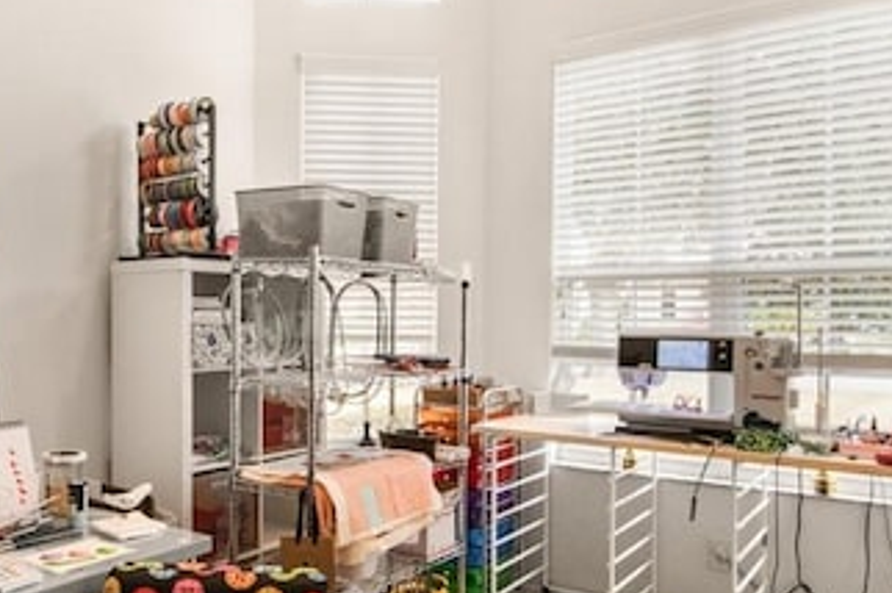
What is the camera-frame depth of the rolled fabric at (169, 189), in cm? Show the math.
Edge pixels: (139, 193), (205, 185)
Real size across the view ≈ 21.8 cm
Size in the image = √((205 - 139)² + (193 - 185)²) = 66 px
Focal length ≈ 860 px
Distance = focal length × real size / size in the image = 860 × 21.8 / 66 = 284.1 cm
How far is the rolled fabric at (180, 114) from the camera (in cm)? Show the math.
Edge pixels: (146, 120), (216, 107)
Real size across the view ≈ 23.2 cm
Size in the image = √((216 - 146)² + (120 - 107)²) = 71 px
Distance = focal length × real size / size in the image = 860 × 23.2 / 71 = 281.0 cm
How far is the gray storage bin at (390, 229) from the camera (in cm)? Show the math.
Edge pixels: (390, 196), (390, 264)
Real size across the view ≈ 22.5 cm
Size in the image = 264 - 196 = 68 px
Distance = focal length × real size / size in the image = 860 × 22.5 / 68 = 284.6 cm
